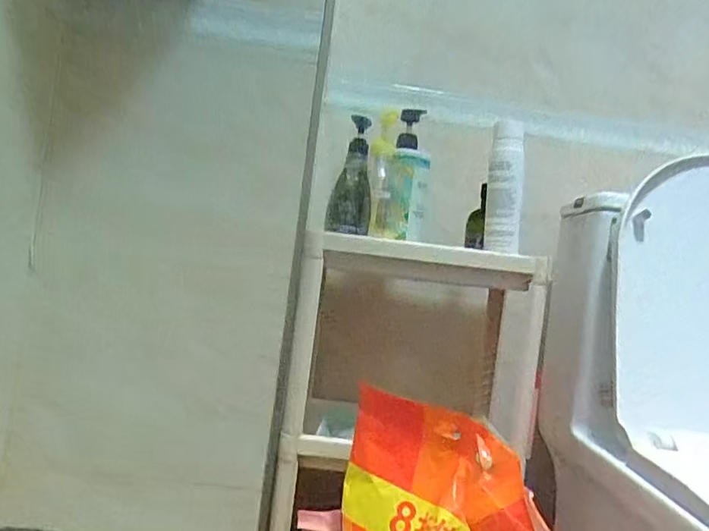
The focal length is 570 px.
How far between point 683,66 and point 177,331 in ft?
3.717

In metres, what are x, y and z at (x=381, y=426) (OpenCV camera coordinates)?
(0.036, 0.214, 0.758)

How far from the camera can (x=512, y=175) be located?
83.1 cm

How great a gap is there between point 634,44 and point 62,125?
1070mm

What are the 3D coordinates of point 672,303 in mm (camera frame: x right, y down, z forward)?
(467, 56, 841)

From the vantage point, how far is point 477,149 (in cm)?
102.6

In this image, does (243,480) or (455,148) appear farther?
(455,148)

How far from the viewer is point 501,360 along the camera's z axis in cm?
103.4

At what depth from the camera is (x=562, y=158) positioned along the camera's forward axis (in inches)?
41.48

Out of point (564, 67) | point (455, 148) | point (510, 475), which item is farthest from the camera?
point (564, 67)

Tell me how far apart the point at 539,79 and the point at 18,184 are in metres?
0.912

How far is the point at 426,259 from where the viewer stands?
817mm

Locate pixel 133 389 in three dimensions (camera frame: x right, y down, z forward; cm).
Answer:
(-31.9, 17.9, 82.3)

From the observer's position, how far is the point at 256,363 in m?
0.851

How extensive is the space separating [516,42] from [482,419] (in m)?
0.727

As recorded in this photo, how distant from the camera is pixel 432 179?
95.7cm

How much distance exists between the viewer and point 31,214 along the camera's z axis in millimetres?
742

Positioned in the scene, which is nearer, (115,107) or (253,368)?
(115,107)

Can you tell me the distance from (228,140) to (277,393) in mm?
378

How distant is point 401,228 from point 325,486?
41.1 centimetres

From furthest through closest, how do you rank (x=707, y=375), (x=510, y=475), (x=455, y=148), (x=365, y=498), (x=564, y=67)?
(x=564, y=67) → (x=455, y=148) → (x=707, y=375) → (x=365, y=498) → (x=510, y=475)

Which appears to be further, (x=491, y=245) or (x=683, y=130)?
(x=683, y=130)

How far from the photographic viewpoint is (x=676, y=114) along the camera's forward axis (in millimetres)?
1195
